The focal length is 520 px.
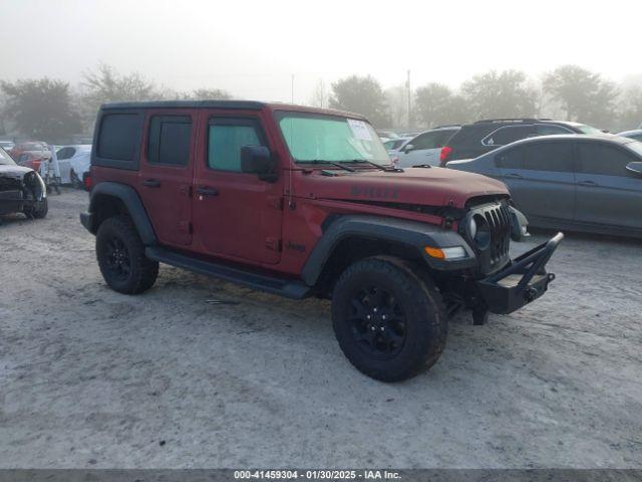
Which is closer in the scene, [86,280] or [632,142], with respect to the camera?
[86,280]

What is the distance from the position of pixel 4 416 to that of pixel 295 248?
2.10m

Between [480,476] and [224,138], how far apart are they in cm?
315

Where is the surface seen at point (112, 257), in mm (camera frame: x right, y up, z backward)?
(-2159, -172, -5414)

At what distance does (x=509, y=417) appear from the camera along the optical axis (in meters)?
3.05

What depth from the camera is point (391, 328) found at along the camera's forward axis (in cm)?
339

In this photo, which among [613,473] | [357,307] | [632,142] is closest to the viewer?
[613,473]

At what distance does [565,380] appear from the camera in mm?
3480

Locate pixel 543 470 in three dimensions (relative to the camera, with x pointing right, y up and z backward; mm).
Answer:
(1095, -1129, -2572)

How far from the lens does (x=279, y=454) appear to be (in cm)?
270

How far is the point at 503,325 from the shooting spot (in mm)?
4426

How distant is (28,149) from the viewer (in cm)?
1872

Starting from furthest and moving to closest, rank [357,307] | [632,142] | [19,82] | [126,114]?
[19,82] > [632,142] > [126,114] > [357,307]

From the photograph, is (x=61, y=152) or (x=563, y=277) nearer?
(x=563, y=277)

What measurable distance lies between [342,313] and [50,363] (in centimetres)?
214

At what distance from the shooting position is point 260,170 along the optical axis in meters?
3.78

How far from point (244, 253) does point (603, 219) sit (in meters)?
5.27

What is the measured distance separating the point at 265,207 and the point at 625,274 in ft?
14.2

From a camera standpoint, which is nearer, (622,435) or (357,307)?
(622,435)

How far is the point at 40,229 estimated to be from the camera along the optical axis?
9.26m

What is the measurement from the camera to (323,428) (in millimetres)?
2934

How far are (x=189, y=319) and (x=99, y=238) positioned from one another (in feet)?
5.07

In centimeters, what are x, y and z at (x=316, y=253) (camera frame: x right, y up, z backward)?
(-3, -9, -369)
